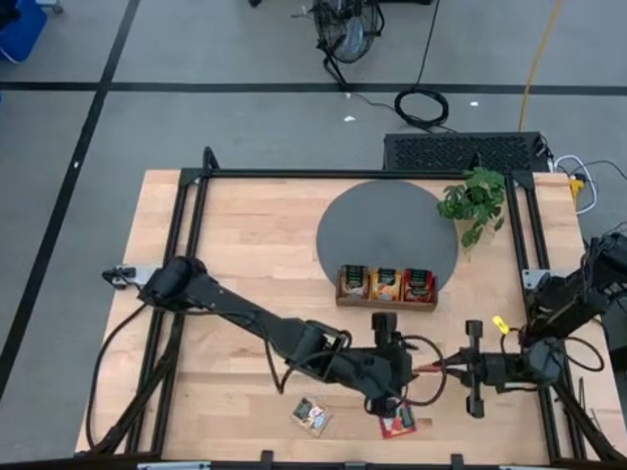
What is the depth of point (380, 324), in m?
0.737
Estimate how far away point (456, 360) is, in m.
0.787
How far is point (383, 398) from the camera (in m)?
0.704
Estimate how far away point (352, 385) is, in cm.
59.7
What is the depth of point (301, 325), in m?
0.649
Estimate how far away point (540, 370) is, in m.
0.724
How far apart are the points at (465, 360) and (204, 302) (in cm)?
48.2
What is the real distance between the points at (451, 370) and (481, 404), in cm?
7.7
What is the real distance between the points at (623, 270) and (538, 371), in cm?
22.1
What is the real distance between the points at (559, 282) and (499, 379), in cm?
28.8
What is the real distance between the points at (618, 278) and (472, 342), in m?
0.276
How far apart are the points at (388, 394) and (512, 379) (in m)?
0.244
